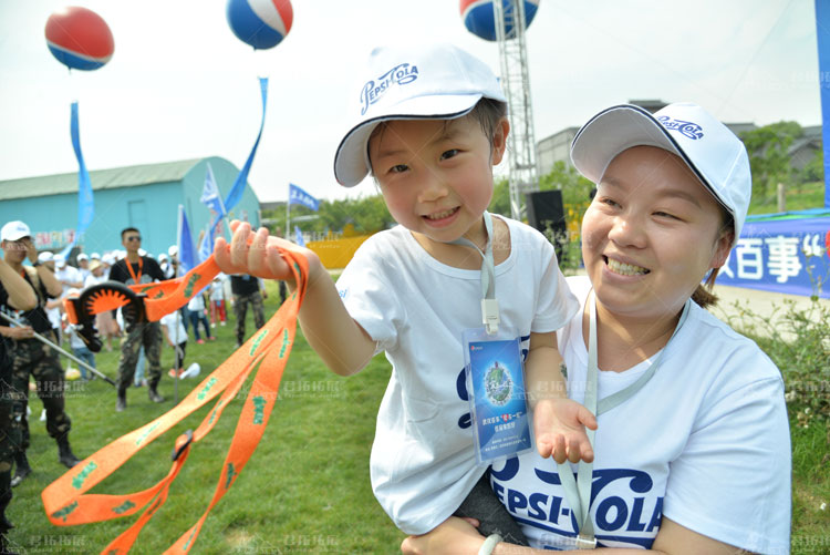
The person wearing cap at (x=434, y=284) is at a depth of 680 millimetres.
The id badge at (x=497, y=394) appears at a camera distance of 684 millimetres.
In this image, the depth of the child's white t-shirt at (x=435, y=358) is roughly 666 millimetres.
